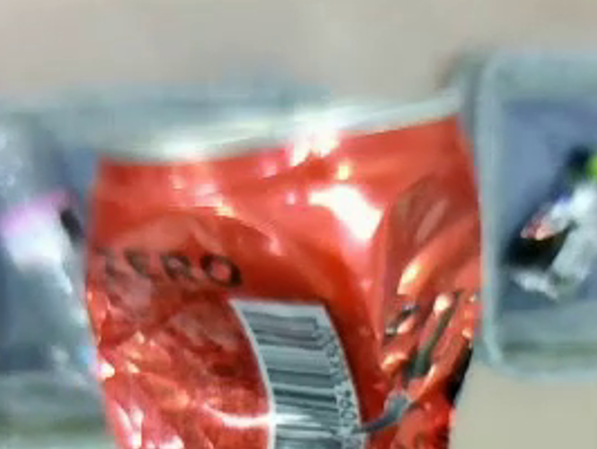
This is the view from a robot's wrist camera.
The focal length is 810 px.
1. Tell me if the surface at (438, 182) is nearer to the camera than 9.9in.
yes
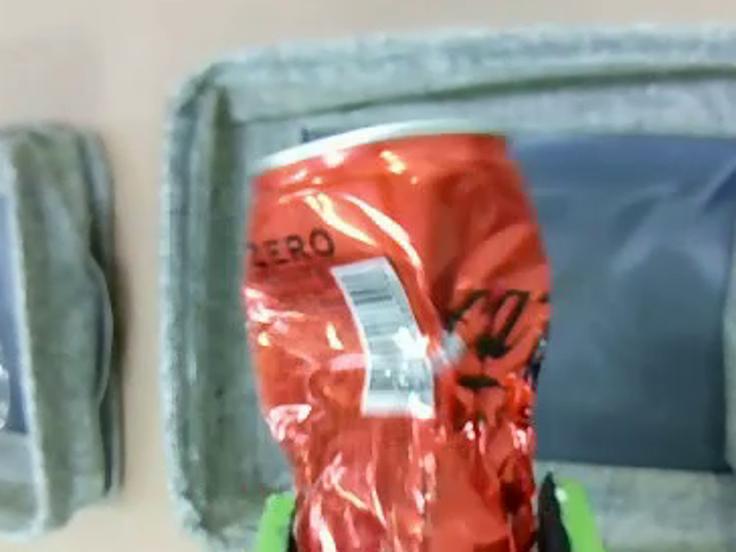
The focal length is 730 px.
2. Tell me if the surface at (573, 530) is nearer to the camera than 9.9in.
yes
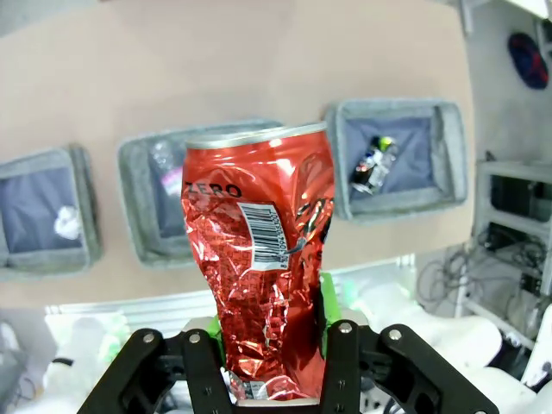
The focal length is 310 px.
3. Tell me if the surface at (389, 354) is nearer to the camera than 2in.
no
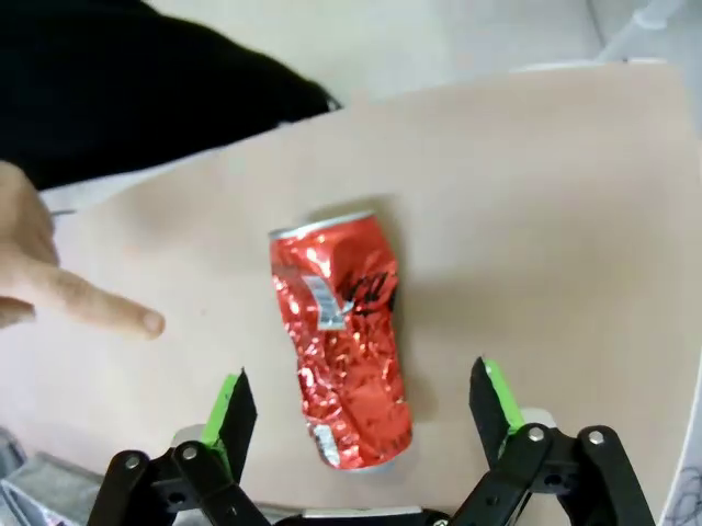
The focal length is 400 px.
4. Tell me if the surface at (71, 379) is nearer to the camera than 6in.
no
